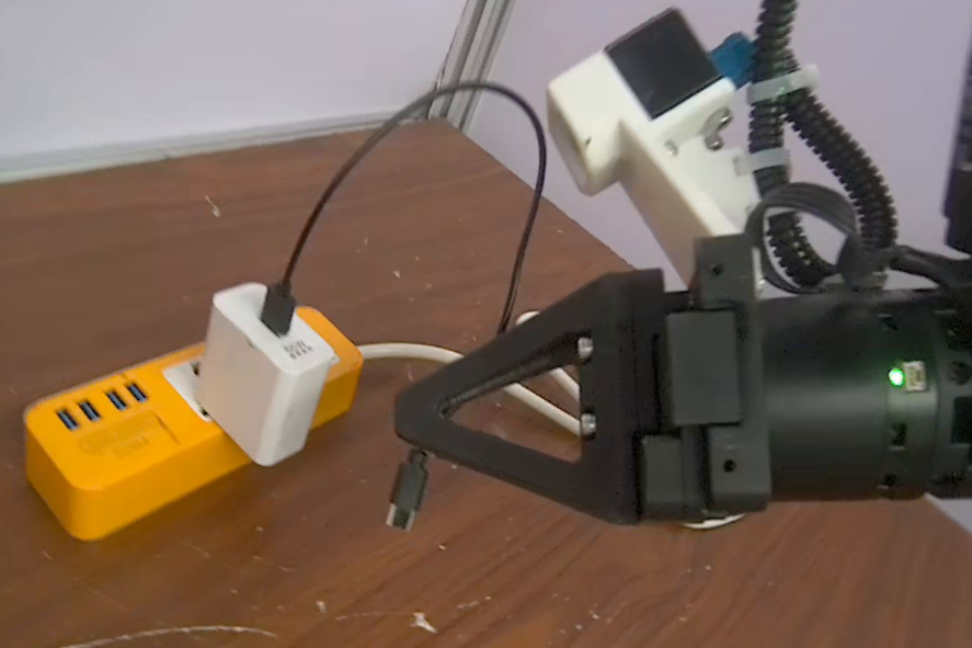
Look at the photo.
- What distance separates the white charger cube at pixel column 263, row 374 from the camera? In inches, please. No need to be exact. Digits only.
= 11
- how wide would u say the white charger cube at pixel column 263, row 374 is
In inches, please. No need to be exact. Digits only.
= 2
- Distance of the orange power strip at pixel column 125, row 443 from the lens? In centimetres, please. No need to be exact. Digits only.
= 30
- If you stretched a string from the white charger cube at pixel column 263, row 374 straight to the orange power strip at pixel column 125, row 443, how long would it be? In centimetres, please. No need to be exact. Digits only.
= 6
